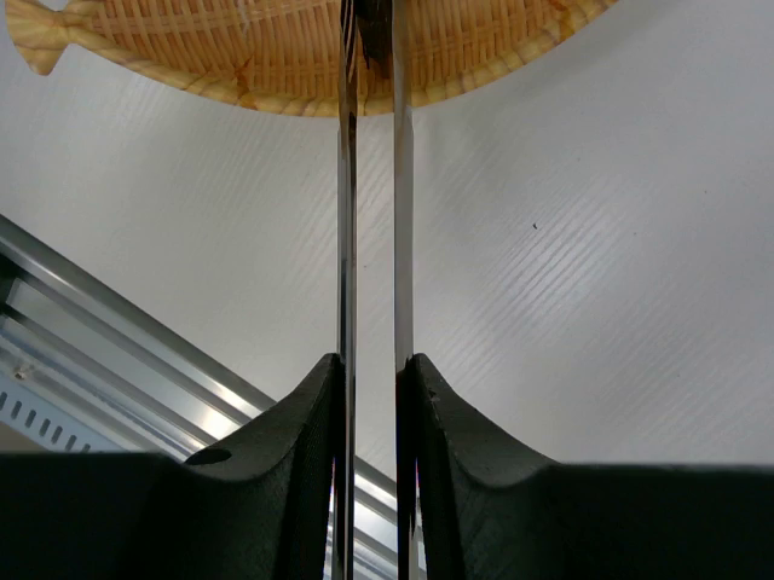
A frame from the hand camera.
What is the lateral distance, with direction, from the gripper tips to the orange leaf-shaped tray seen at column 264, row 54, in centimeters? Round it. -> 5 centimeters to the left
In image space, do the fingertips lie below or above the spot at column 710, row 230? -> below
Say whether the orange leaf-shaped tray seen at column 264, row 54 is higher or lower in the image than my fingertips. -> higher
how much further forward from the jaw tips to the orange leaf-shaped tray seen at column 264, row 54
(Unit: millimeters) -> 139 millimeters
